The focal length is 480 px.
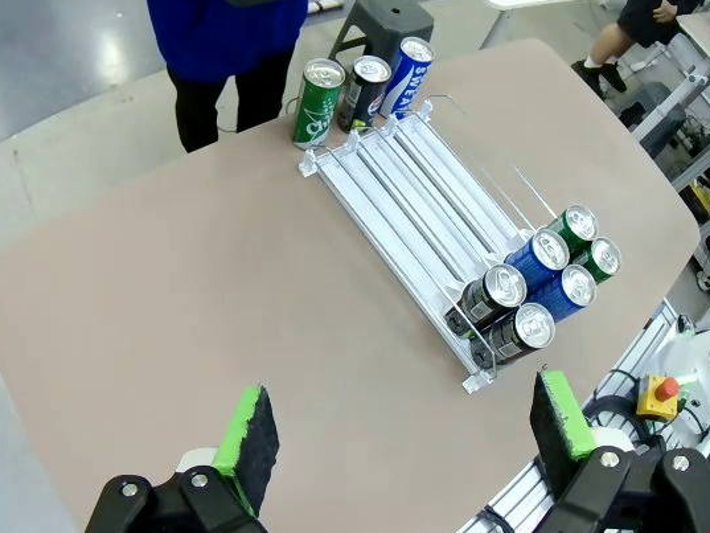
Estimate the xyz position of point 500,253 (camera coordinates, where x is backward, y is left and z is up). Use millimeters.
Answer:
(-673, -211, 19)

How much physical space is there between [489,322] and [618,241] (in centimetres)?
39.9

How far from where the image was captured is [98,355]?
1.604 ft

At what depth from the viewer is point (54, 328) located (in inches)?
19.08

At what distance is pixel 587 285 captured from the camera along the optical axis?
0.515 meters

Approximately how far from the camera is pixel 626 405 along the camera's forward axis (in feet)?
2.599

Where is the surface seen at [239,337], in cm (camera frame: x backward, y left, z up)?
(-54.1, 13.3, -8.3)

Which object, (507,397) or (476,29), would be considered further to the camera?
(476,29)

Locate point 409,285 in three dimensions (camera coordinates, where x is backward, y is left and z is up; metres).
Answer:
(-0.613, -0.070, -0.024)

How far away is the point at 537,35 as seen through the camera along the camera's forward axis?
2476 mm

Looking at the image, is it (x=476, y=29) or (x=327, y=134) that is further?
(x=476, y=29)

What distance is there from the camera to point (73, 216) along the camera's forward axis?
0.542 meters

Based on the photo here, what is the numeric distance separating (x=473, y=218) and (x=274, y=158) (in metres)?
0.301

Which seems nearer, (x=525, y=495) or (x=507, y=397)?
(x=507, y=397)

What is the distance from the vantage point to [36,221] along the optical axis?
138.3 cm

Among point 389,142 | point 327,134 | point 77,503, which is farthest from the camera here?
point 389,142

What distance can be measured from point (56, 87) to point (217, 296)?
5.508 ft

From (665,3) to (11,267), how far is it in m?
2.284

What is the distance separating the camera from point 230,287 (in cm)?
56.1

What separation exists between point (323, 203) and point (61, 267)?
13.92 inches

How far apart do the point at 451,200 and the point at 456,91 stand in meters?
0.245

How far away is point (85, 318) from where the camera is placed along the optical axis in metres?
0.501

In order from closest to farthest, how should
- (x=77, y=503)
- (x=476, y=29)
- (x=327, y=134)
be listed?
(x=77, y=503) < (x=327, y=134) < (x=476, y=29)
